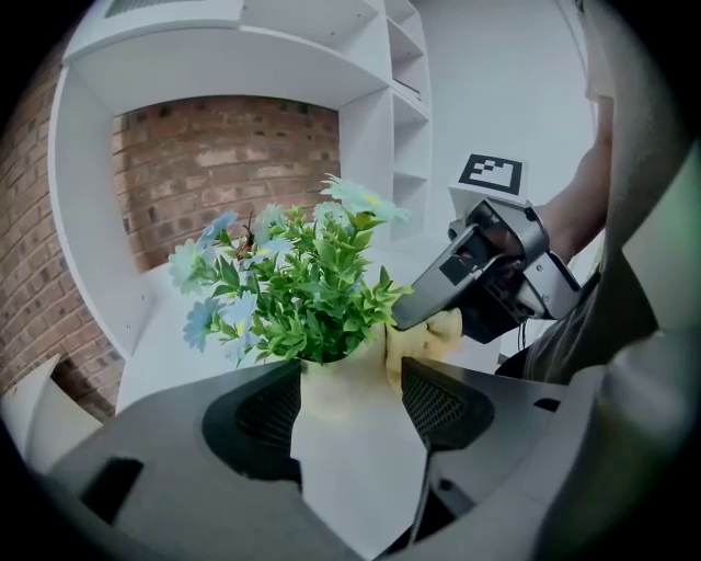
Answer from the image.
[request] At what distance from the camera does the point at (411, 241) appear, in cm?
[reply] Maybe 61.3 centimeters.
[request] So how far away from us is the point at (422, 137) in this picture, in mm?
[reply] It's about 526 millimeters away.
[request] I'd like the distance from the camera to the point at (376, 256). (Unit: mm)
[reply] Depth: 475 millimeters.
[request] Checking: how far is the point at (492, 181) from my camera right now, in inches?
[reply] 3.9 inches.
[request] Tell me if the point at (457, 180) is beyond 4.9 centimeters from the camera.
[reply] Yes.
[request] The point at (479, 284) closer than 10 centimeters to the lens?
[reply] No.
